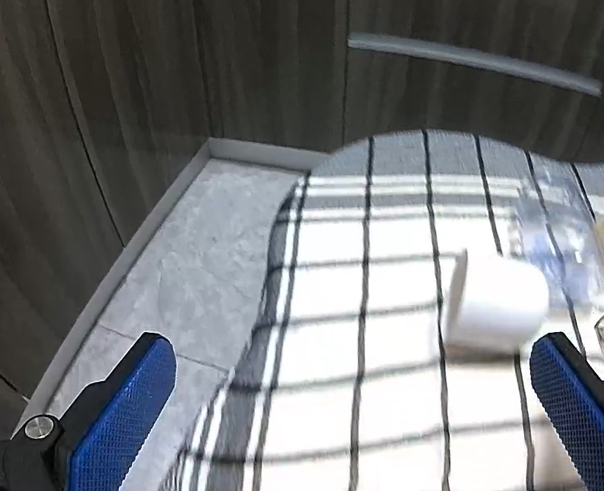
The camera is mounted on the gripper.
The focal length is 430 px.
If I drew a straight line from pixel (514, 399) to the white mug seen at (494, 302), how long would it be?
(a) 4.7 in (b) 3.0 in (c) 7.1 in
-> (b) 3.0 in
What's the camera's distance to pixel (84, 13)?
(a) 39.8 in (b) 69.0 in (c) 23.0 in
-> (c) 23.0 in
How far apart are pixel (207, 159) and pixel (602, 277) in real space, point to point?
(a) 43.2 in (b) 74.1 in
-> (a) 43.2 in
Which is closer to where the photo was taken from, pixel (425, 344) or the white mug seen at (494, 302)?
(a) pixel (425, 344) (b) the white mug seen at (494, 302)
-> (b) the white mug seen at (494, 302)
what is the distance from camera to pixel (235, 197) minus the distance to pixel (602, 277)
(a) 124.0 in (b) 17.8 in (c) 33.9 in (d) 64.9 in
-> (c) 33.9 in
